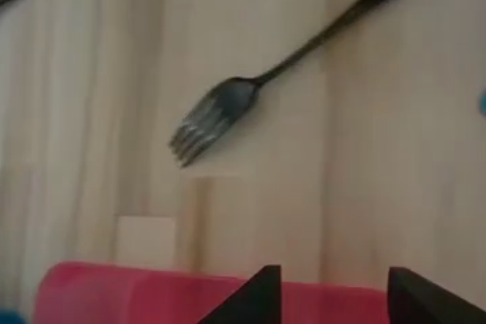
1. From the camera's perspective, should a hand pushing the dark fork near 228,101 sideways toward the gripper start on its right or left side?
left
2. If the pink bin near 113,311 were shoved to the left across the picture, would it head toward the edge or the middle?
the edge
